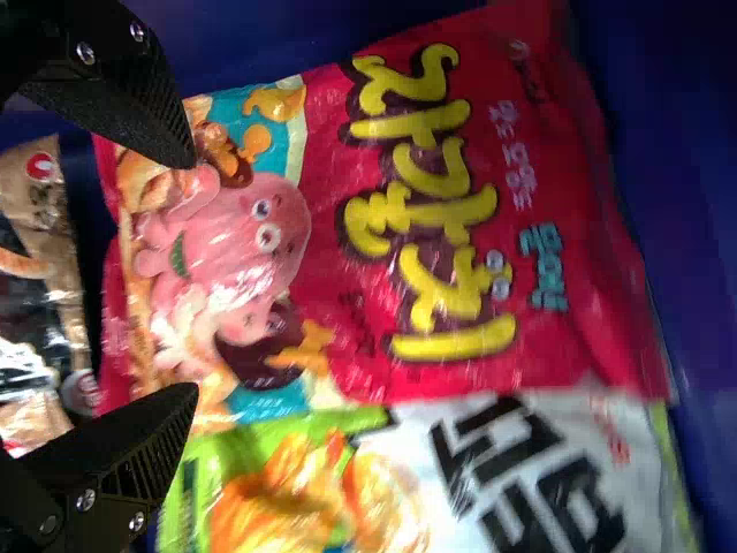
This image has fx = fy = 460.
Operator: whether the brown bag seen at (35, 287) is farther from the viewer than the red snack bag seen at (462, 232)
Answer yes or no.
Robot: yes
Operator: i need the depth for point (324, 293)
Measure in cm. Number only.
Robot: 17.0
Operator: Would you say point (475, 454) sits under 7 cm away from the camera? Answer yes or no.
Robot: no
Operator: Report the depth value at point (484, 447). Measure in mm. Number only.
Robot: 174
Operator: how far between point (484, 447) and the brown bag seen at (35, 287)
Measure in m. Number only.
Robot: 0.229
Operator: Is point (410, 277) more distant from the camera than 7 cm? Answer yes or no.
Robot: yes
